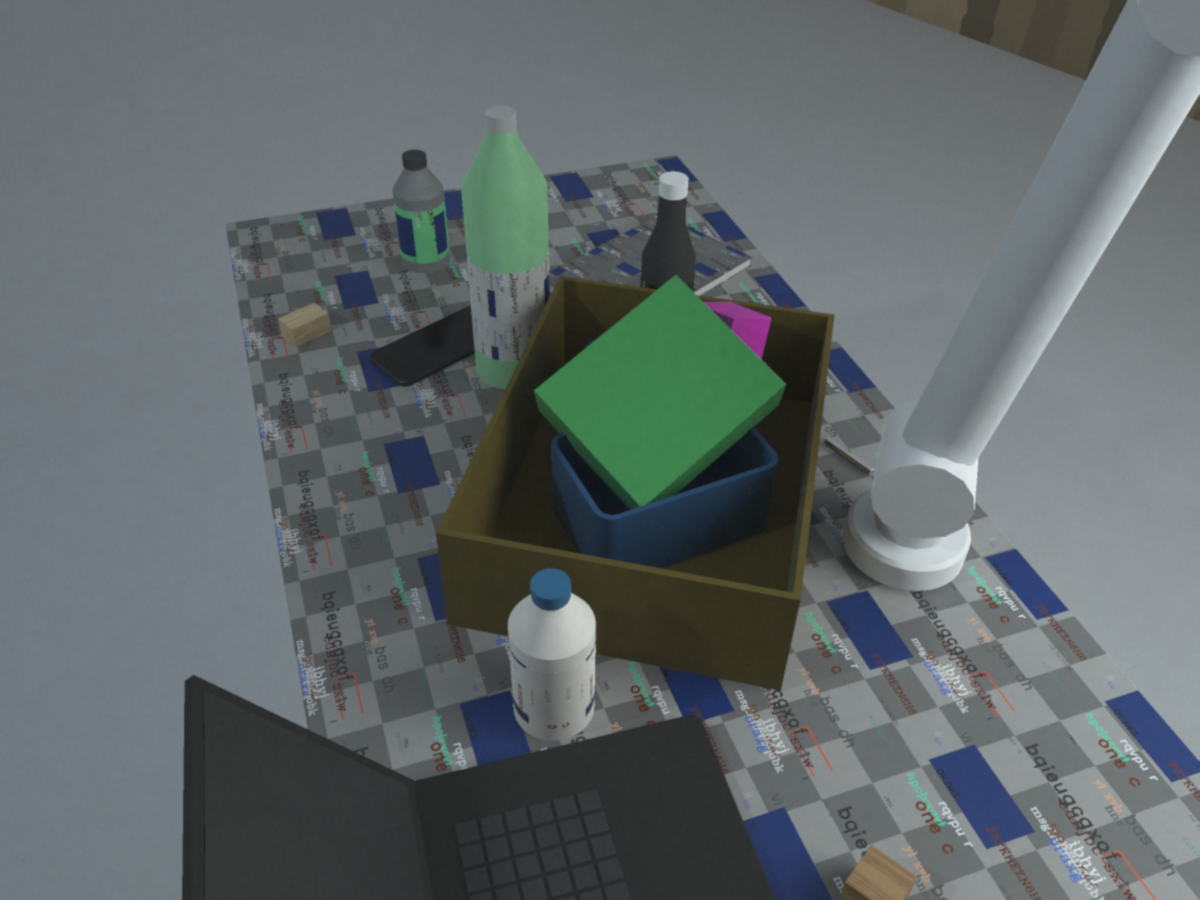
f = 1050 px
Estimate the extra distance from the camera to the phone at x=427, y=349 compared with the box at x=659, y=396. 0.27 m
From where the camera sits, does the bottle at x=552, y=658 lie nearer than the block at x=305, y=324? yes
From the camera's point of view, is the surface at x=561, y=71 or the surface at x=123, y=153 farther away? the surface at x=561, y=71
Depth of the surface at x=843, y=555 from the viewer? 1.01 m
What is the depth value of the surface at x=769, y=434? 1.14 m
For this image, determine the depth of the surface at x=885, y=402. 1.19 m
